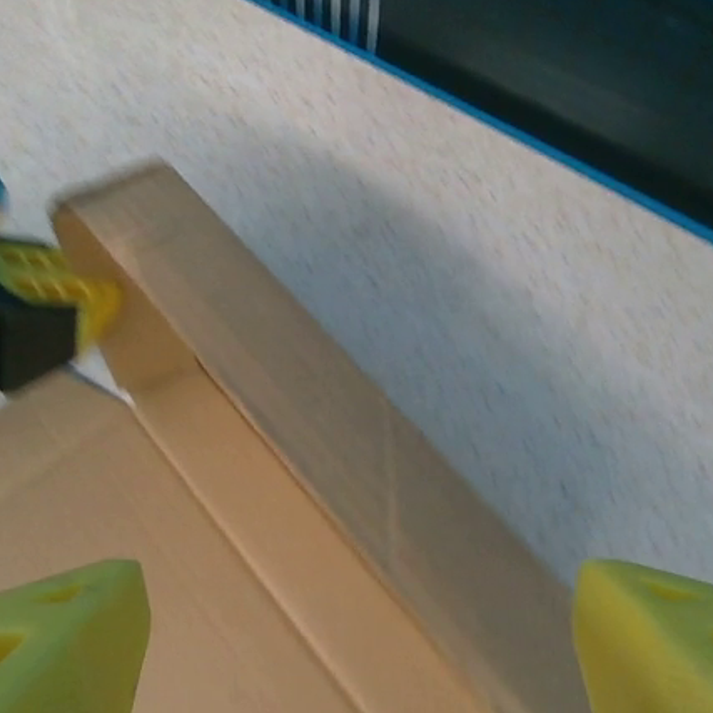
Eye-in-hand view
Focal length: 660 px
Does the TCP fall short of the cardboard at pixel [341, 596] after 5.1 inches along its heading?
yep
